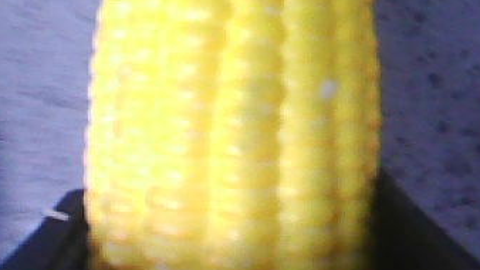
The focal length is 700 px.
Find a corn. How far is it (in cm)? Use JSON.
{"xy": [237, 105], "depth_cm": 9.1}
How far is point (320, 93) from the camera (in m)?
0.095
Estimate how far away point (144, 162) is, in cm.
9.3
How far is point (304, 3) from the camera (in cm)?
9.7
